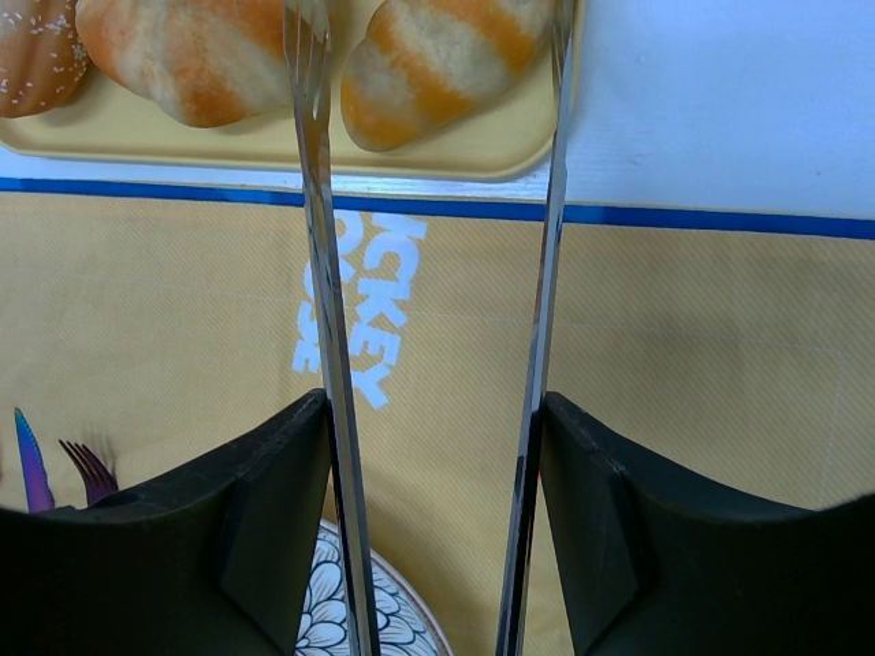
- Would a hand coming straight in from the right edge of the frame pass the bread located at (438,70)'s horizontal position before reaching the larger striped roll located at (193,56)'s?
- yes
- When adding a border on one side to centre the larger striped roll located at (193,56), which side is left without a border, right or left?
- right
